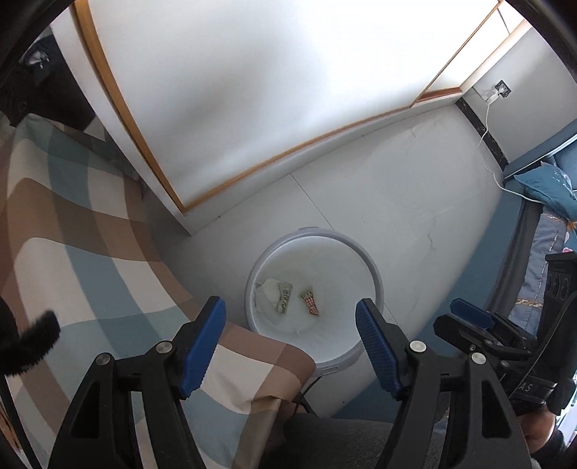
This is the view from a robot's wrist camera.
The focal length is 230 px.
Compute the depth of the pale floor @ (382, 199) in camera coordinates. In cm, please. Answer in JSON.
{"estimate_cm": 63.0}
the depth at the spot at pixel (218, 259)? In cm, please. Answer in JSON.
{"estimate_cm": 51.7}
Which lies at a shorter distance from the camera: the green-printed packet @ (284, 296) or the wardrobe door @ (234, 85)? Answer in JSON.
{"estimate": "wardrobe door"}
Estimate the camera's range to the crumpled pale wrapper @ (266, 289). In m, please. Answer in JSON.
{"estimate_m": 0.470}
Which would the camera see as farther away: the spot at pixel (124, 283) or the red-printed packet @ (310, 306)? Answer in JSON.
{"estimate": "red-printed packet @ (310, 306)"}
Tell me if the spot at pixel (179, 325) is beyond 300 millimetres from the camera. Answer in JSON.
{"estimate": false}
